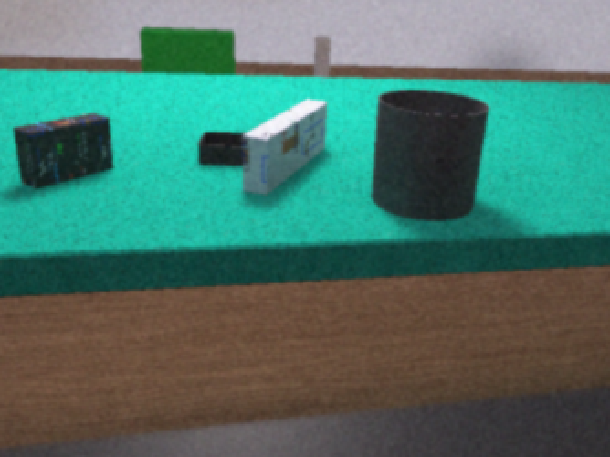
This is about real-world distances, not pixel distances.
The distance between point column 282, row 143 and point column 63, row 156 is 16.7 centimetres.
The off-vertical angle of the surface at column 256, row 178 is 0°.
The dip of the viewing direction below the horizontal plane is 25°.
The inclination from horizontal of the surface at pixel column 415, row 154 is 89°.
